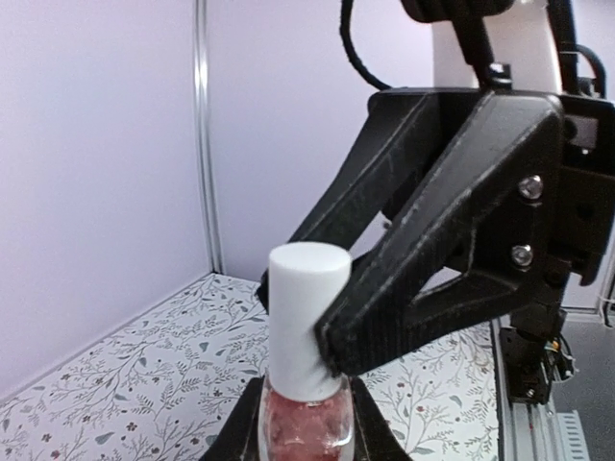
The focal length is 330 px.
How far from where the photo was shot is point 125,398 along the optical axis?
0.412 metres

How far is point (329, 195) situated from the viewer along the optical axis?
84 mm

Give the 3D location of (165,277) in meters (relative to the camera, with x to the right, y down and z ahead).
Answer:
(-0.342, 0.126, 0.754)

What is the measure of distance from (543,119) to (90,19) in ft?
2.397

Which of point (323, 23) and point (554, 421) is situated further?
point (323, 23)

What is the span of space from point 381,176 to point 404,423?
0.419 metres

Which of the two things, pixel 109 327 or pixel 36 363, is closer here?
pixel 36 363

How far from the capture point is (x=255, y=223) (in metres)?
0.840

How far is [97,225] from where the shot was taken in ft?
1.858

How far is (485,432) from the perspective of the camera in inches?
13.06

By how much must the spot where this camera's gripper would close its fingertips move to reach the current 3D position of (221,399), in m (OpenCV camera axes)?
(-0.124, 0.206, 0.338)

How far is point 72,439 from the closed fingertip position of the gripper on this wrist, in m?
0.464

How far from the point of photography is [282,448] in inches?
2.41

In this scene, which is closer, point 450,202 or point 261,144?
point 450,202

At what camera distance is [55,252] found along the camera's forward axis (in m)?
0.480

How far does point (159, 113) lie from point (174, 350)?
52.0 centimetres

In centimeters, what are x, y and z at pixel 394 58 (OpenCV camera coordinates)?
(18.4, -34.2, 59.2)

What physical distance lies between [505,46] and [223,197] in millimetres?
827

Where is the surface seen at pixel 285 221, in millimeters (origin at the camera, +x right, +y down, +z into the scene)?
(-45, -11, 798)

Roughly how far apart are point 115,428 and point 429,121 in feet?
1.674

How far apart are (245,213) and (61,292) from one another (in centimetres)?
49.0

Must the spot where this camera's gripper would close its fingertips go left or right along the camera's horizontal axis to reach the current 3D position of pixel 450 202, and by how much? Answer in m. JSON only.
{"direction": "right", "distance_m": 0.029}

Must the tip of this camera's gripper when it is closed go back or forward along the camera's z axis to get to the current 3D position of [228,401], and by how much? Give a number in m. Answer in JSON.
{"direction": "forward", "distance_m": 0.333}

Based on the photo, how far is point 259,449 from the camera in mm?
59

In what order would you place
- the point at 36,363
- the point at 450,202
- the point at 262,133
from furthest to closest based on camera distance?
the point at 262,133, the point at 36,363, the point at 450,202

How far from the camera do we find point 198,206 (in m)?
0.851

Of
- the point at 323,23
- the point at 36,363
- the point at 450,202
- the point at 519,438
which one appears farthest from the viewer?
the point at 323,23
